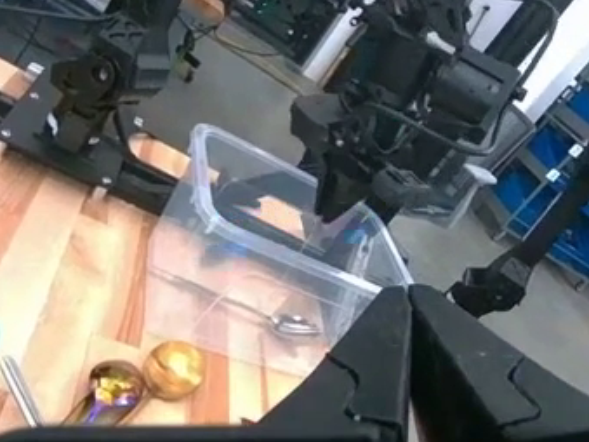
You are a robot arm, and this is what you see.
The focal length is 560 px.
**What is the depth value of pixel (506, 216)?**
462.5 cm

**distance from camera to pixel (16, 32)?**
244.2 cm

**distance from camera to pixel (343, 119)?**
50.4 cm

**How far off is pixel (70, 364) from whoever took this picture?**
47.1 cm

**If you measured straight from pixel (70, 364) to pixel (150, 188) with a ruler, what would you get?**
27.4 cm

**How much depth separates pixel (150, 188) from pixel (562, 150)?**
361.1 cm

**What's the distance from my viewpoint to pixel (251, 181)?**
68.4 cm

